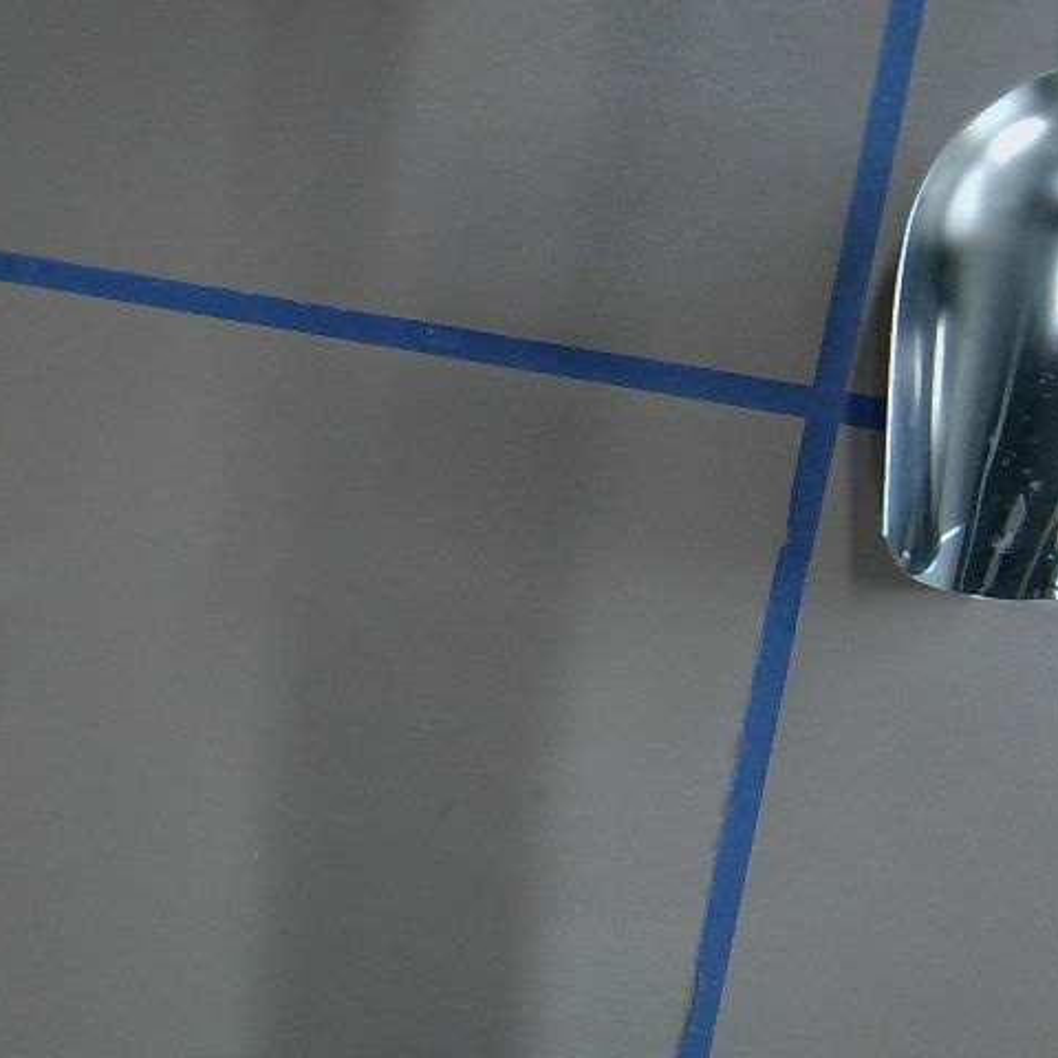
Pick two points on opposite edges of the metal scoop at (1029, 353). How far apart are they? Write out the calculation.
Physical size ≈ 14.1 cm
Edge pixels: (1029, 82), (1029, 598)
Size in pixels = 598 − 82 = 516 px
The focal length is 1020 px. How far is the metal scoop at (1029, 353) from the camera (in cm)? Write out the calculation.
Depth = focal length × physical size / size in pixels = 1020 × 14.1 / 516 = 27.9 cm
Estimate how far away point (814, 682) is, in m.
0.317
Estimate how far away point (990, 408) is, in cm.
29.0
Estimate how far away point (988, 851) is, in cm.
31.1
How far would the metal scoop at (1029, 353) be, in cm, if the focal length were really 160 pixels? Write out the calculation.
Depth = focal length × physical size / size in pixels = 160 × 14.1 / 516 = 4.4 cm
